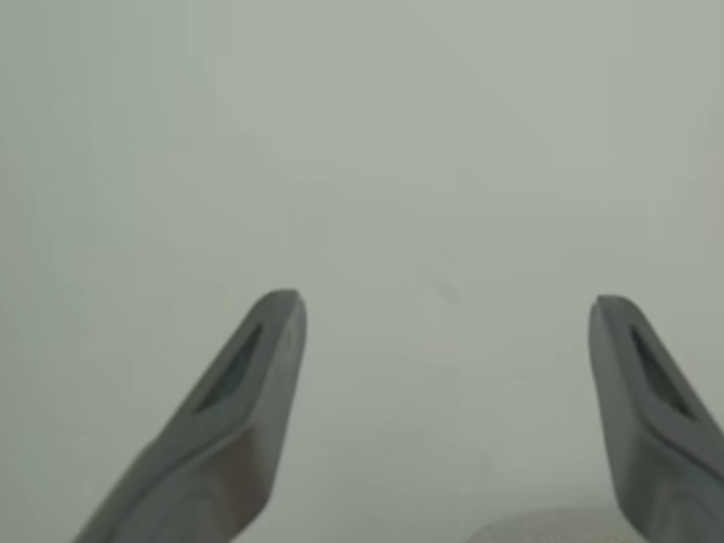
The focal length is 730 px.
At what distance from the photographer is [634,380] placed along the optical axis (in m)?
0.084

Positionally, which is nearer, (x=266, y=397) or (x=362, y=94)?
(x=266, y=397)

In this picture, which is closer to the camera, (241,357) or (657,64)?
(241,357)

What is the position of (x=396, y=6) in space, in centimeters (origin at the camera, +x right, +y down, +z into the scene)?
(2.2, -18.4, 50.0)

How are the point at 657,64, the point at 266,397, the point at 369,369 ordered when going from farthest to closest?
the point at 369,369 > the point at 657,64 > the point at 266,397

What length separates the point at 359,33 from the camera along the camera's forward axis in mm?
508

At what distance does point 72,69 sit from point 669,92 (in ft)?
1.403

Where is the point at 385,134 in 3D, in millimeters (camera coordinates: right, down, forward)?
(15, -100, 526)

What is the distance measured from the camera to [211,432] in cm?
8.2

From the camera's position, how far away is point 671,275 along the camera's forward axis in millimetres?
527

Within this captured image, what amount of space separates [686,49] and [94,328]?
1.623 feet

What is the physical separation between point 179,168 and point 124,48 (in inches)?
3.58

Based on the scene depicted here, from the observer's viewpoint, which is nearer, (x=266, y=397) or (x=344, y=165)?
(x=266, y=397)

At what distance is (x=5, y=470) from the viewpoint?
25.51 inches

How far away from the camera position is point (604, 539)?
40.7 centimetres

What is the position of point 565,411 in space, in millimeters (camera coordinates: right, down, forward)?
(163, 114, 571)

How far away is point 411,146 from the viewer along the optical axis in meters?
0.526

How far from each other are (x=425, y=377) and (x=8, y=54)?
15.24 inches

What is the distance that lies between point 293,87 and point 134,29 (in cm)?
11.7

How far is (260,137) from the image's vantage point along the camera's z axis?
53.9 centimetres

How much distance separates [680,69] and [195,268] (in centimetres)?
38.8

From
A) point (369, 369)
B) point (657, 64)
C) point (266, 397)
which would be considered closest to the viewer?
point (266, 397)

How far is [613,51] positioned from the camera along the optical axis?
48.8cm
